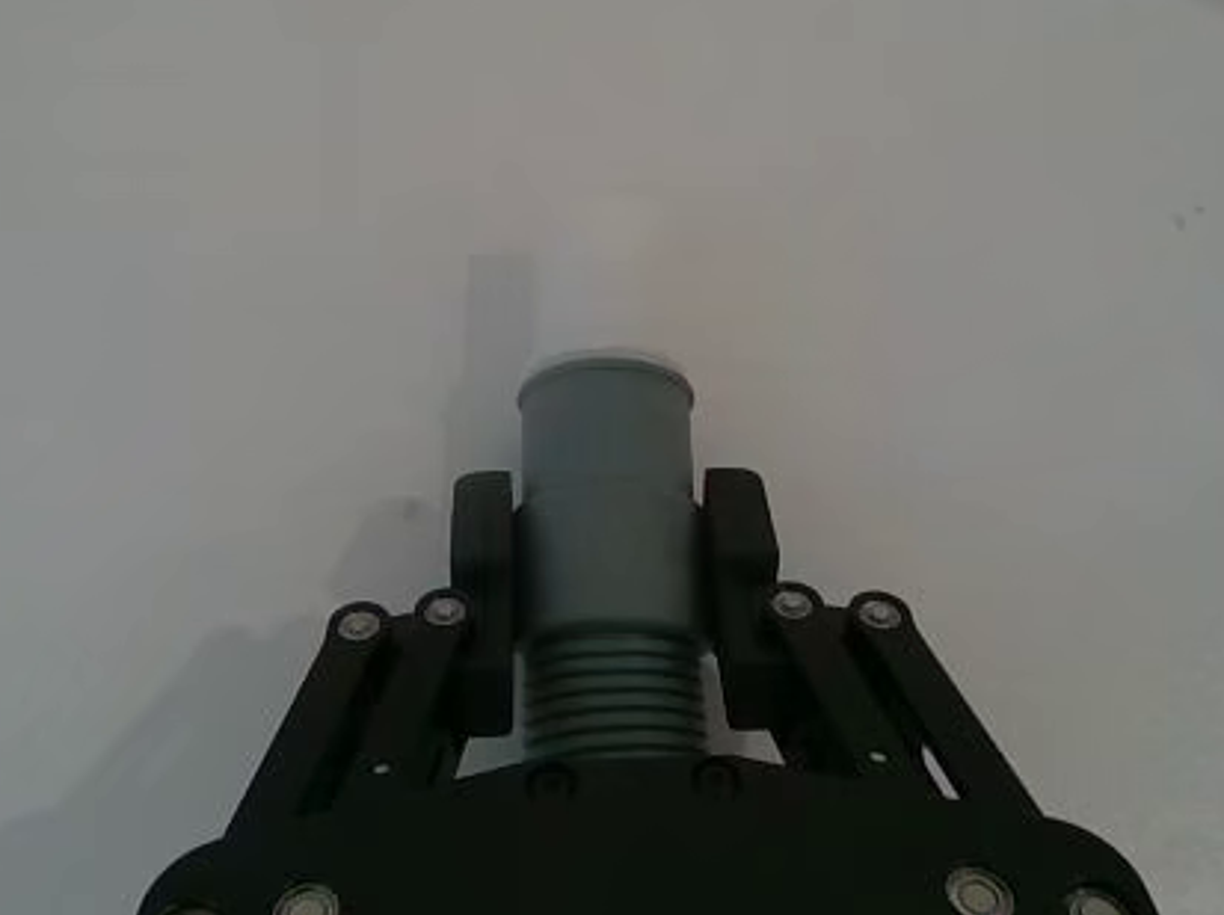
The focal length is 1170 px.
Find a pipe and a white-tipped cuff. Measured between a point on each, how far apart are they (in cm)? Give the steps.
Pipe: pixel (606, 685), depth: about 14.4 cm
White-tipped cuff: pixel (600, 439), depth: about 15.9 cm
Difference across the image: about 2.9 cm
Depth difference = 15.9 - 14.4 = 1.5 cm
Total distance = sqrt(difference across the image^2 + depth difference^2) = sqrt(2.9^2 + 1.5^2) = 3.3 cm
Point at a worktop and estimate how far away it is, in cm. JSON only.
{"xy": [69, 108], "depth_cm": 21.2}
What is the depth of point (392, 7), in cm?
22.2
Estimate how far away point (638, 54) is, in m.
0.214
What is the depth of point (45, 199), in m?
0.202
